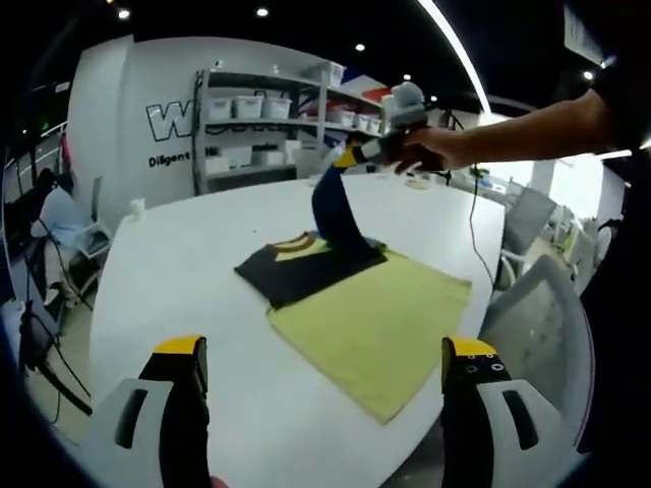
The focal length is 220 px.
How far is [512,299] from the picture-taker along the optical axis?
0.987 ft

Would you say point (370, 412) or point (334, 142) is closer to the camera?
point (370, 412)

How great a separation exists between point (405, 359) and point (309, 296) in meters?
0.193

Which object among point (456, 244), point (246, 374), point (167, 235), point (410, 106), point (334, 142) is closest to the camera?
point (246, 374)

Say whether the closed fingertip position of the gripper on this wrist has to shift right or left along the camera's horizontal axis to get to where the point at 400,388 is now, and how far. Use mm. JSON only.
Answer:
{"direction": "right", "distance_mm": 91}

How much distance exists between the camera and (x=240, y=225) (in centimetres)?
62.8

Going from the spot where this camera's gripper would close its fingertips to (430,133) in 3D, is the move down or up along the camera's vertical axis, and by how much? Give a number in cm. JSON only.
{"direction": "up", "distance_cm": 21.9}

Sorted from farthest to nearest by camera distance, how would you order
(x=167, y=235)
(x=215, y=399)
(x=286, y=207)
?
(x=286, y=207)
(x=167, y=235)
(x=215, y=399)

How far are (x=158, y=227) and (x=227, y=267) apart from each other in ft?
1.412

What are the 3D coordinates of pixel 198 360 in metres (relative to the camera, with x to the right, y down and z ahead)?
(-0.062, 0.056, 0.078)

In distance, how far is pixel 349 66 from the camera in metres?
3.078

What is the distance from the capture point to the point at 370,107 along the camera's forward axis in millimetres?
3333

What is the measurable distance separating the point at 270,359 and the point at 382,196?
3.241 ft

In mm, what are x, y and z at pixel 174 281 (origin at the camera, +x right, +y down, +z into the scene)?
(-321, 78, 359)

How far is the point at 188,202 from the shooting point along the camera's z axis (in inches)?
32.78

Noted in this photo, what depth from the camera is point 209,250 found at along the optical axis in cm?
48.2

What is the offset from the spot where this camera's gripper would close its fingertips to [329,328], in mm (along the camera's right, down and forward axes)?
(2, 78, 182)

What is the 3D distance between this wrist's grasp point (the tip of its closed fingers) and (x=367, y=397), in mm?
163

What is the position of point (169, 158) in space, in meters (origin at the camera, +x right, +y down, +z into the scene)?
(-1.836, -0.976, 1.829)

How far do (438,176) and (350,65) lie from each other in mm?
2986

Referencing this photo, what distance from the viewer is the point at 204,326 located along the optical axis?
27.8 cm

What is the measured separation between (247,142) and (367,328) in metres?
2.850

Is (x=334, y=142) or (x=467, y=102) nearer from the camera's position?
(x=334, y=142)

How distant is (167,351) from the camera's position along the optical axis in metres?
0.073

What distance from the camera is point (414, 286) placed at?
0.414 metres

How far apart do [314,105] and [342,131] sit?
82.3 cm

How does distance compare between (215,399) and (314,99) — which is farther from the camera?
(314,99)
